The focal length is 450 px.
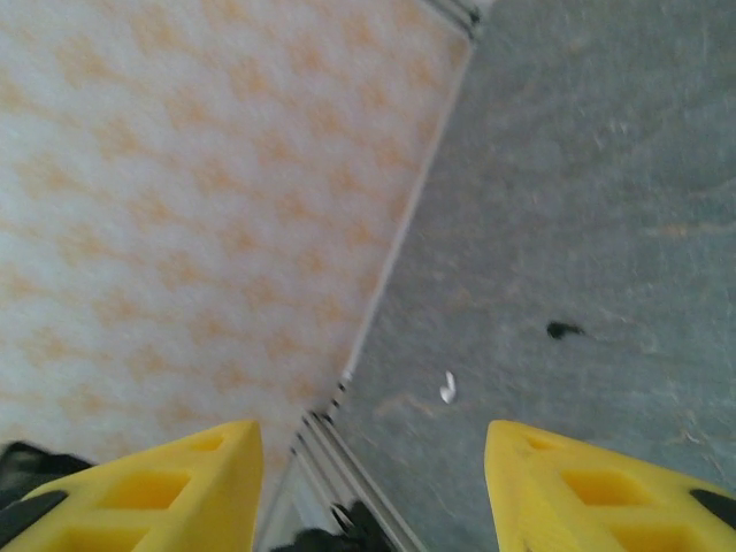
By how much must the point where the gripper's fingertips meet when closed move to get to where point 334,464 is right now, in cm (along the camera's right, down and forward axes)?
(-5.9, 25.7, 58.9)

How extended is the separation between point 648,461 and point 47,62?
0.726 metres

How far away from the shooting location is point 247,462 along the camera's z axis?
8.2cm

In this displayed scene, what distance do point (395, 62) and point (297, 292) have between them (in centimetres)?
40.3

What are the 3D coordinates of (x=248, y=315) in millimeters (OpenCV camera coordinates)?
(-194, 68, 706)

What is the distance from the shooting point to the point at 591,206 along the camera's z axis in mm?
441

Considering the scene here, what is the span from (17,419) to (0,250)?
22.8 cm

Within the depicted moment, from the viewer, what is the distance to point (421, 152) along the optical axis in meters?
0.782

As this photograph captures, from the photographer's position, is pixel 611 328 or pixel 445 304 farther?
pixel 445 304

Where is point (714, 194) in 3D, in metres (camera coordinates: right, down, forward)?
(0.272, -0.062, 0.354)

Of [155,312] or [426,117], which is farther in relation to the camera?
[426,117]

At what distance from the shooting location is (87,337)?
0.605 meters

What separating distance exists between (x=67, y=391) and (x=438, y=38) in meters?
0.776

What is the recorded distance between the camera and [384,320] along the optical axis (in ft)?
2.232

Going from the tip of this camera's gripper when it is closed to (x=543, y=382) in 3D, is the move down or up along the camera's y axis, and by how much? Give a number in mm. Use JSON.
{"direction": "down", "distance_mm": 71}

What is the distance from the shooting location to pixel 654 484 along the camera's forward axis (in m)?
0.065

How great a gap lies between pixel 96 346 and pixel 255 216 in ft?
0.929

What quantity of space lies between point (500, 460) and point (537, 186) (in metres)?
0.470

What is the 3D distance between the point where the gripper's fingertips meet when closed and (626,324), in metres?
0.362

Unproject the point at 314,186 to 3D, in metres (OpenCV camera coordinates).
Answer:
(-0.091, -0.134, 0.707)

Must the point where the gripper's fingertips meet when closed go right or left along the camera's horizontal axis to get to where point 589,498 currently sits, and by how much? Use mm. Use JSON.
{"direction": "right", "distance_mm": 35}

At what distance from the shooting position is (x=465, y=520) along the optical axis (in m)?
0.463

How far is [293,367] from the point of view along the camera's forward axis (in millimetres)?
766

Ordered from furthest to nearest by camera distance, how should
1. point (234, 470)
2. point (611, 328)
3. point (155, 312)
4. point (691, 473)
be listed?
point (155, 312) → point (611, 328) → point (691, 473) → point (234, 470)

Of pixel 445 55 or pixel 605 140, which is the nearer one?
pixel 605 140

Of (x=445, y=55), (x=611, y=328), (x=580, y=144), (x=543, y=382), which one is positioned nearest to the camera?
(x=611, y=328)

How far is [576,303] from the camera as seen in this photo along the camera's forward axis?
1.401 feet
